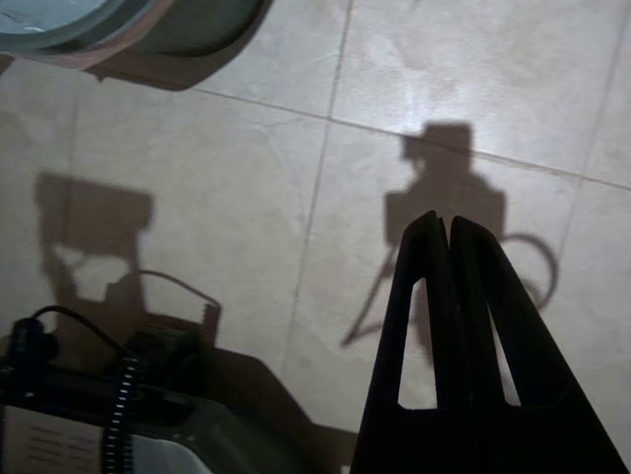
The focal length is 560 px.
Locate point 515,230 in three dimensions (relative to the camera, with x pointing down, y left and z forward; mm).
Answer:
(-8, -239, 648)

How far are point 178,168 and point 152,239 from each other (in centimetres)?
9.7

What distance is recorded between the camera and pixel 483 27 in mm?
616

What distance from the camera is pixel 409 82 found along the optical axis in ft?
2.119

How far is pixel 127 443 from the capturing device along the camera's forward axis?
0.497 meters

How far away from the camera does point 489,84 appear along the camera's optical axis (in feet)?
2.051

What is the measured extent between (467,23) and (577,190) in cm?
23.0

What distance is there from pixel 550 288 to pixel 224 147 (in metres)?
0.433

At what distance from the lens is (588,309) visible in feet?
2.122

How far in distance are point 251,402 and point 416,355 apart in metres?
0.234

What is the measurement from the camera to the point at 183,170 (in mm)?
727

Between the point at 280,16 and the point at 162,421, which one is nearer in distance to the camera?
the point at 162,421

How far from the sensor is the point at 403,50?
2.102 ft

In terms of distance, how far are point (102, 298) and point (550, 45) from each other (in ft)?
2.094

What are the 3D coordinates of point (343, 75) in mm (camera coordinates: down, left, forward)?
(-187, -34, 662)

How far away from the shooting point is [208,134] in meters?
0.711

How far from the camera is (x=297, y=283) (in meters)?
0.721

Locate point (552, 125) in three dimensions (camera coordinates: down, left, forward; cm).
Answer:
(-13.0, -27.2, 61.7)

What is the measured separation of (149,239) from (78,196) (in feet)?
0.336

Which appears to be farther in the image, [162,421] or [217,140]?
[217,140]
